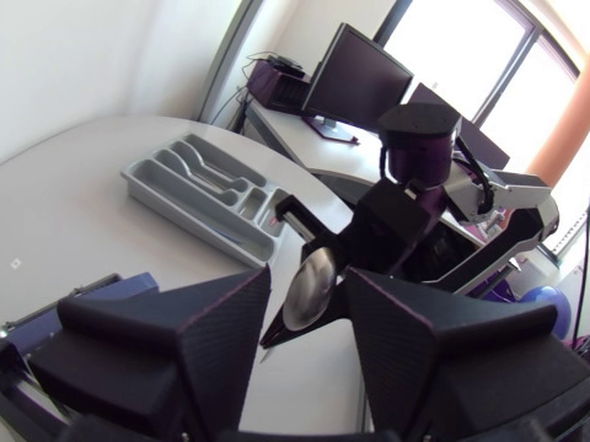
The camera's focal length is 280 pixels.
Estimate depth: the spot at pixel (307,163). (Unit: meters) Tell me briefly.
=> Seen from the camera, the spot at pixel (307,163) lies at a depth of 1.037 meters.
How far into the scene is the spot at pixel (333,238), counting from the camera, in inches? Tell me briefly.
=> Relative to the camera, the spot at pixel (333,238) sits at a depth of 8.4 inches.
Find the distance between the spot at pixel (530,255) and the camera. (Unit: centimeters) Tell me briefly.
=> The estimated depth of the spot at pixel (530,255) from the camera is 231.3 centimeters.
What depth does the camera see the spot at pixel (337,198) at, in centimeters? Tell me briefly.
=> In this image, the depth of the spot at pixel (337,198) is roughly 92.2 centimeters.
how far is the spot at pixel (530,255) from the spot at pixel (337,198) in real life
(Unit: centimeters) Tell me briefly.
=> The spot at pixel (337,198) and the spot at pixel (530,255) are 292.0 centimeters apart.
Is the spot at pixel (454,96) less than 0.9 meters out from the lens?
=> no
